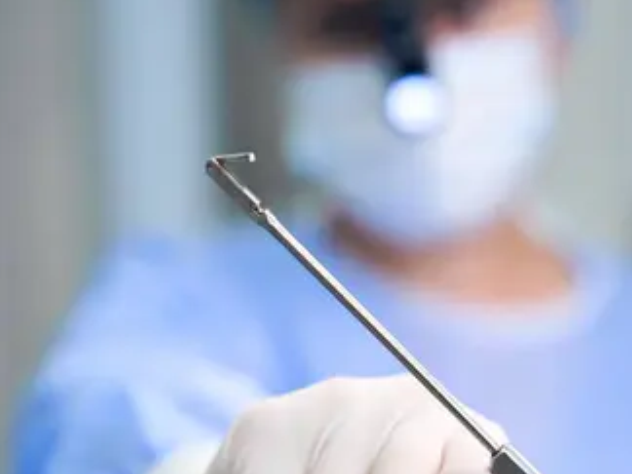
> Please tell me the depth of the surgical face mask as seen from the camera. Report lengths in cm.
96.3
